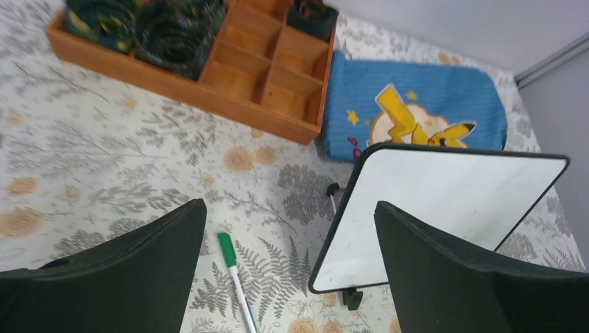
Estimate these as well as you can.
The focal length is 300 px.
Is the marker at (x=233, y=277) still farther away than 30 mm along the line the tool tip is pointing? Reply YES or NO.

YES

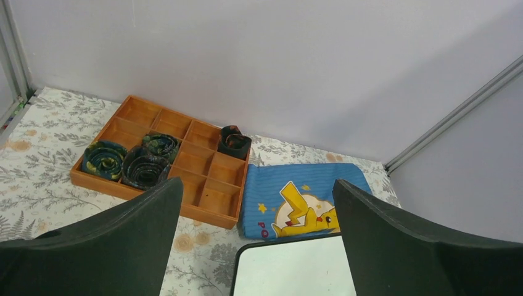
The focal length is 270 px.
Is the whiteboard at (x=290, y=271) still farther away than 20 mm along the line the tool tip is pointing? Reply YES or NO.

YES

